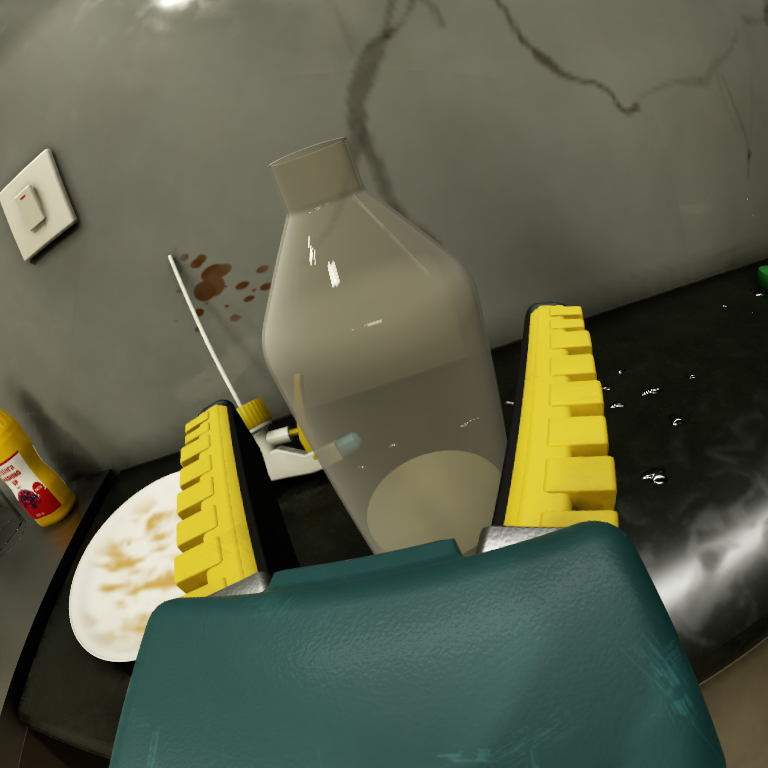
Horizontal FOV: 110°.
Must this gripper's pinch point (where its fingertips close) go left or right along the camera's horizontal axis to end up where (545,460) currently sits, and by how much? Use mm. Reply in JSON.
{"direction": "right", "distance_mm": 31}

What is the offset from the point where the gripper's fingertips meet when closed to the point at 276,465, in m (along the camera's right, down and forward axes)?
(-0.086, 0.065, 0.168)

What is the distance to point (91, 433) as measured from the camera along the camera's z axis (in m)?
0.398

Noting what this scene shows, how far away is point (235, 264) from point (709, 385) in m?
0.413

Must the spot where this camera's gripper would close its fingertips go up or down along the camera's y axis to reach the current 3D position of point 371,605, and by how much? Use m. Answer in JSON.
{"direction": "down", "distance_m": 0.027}

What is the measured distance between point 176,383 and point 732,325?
57.2 centimetres

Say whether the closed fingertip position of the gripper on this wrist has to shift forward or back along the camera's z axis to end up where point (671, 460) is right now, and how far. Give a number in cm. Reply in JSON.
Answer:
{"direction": "forward", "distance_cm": 6.9}

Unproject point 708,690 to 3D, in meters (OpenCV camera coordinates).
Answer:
(0.784, 0.740, 0.524)

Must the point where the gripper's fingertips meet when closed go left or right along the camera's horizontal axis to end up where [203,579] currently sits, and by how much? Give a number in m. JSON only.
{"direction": "left", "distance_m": 0.037}

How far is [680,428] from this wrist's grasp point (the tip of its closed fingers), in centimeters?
22.8

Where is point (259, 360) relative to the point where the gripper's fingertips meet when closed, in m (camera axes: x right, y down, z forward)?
(-0.120, -0.024, 0.235)

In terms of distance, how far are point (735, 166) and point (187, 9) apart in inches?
23.62

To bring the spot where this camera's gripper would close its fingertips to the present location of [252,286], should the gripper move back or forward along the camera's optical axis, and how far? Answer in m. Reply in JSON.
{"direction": "forward", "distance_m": 0.198}

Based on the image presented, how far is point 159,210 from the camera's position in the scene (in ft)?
0.956

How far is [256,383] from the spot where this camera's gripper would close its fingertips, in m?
0.278

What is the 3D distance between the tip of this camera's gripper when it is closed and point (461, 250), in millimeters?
243

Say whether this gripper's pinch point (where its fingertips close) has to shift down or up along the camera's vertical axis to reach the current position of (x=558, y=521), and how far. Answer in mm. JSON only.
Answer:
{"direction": "down", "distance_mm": 21}

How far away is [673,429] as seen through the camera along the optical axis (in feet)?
0.748

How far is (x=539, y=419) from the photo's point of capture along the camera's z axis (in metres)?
0.079

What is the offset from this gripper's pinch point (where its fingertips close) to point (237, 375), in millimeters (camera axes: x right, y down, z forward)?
(-146, -9, 240)
